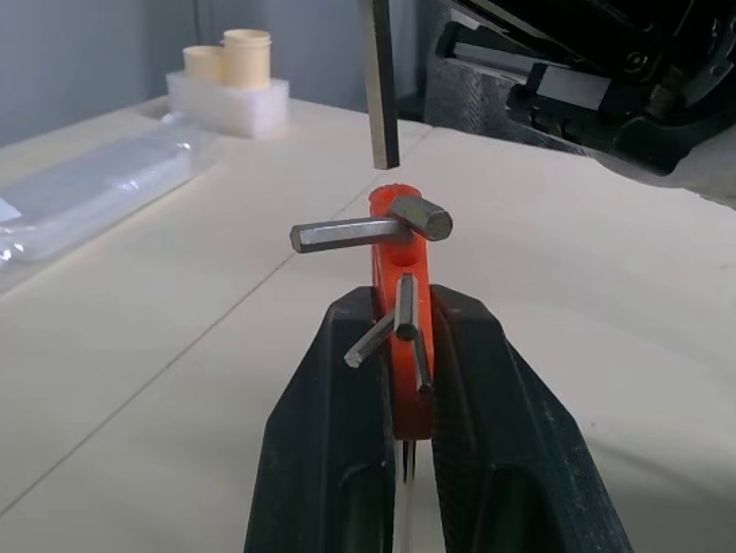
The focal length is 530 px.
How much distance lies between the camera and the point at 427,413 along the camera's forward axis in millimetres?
77

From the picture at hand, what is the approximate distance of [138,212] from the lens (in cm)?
46.7

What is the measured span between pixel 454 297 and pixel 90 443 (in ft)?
0.801

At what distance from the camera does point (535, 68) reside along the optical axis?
122mm

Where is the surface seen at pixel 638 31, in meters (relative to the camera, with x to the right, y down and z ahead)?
(0.051, -0.047, 0.100)

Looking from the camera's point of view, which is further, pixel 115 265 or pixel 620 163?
pixel 115 265

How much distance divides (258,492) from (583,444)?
0.040m

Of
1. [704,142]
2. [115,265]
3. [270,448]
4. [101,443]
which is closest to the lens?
[270,448]

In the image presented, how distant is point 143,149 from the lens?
0.512m

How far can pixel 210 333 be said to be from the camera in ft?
1.104

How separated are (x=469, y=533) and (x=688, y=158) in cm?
9.3

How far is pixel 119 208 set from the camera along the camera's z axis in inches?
17.34

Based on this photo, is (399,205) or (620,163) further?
(620,163)

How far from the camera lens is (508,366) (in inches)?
2.82

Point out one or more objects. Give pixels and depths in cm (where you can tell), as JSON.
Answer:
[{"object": "hex key holder", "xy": [394, 240], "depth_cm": 8.7}, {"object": "loose hex key", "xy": [379, 58]}]

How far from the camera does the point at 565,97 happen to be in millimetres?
118

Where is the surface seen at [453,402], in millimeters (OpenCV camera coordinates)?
(11, 16, 70)

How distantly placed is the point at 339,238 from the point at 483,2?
1.75 inches
